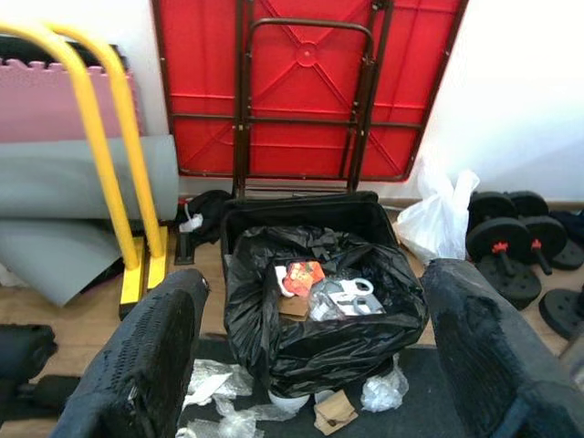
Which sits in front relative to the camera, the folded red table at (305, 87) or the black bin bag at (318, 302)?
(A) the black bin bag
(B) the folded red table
(A) the black bin bag
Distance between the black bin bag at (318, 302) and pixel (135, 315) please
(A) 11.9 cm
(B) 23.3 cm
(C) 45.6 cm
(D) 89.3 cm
(D) 89.3 cm
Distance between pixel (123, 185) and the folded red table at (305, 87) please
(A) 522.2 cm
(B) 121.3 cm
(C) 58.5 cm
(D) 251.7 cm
(C) 58.5 cm
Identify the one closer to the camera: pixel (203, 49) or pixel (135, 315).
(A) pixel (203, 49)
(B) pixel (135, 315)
(B) pixel (135, 315)
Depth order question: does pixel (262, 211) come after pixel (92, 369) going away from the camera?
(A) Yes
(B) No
(A) Yes
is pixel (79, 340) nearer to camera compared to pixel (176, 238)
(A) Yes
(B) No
(A) Yes
